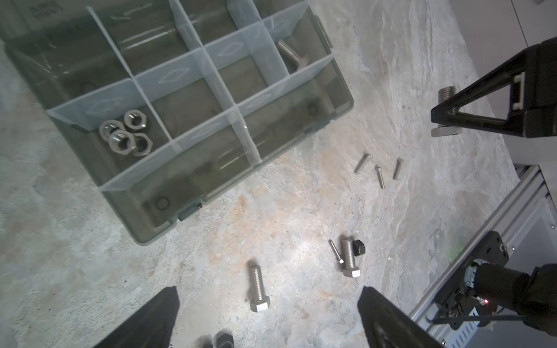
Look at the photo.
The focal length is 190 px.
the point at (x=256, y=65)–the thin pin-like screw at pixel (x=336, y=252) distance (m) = 0.282
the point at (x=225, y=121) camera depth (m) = 0.232
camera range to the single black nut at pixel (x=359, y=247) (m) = 0.295
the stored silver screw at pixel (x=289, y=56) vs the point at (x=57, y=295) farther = stored silver screw at pixel (x=289, y=56)
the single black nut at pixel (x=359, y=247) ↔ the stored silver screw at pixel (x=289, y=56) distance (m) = 0.284
